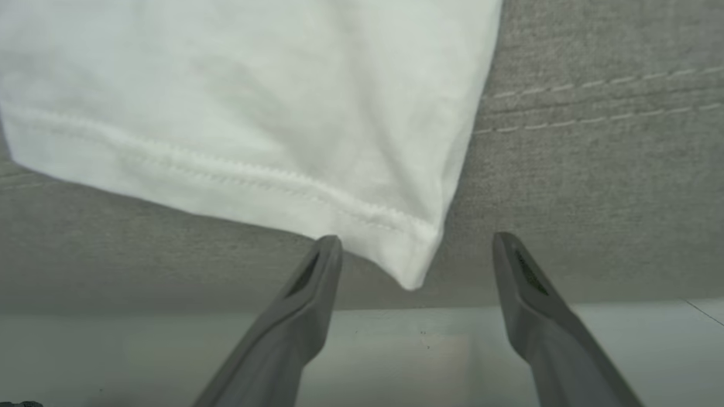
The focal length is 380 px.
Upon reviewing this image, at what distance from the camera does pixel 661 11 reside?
68mm

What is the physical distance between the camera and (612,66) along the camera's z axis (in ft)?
0.255

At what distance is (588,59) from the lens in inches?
3.05

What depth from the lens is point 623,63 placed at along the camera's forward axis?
0.077 meters

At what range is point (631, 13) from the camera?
7.0 cm

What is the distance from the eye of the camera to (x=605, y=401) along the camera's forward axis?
55mm

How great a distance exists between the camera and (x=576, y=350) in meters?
0.064
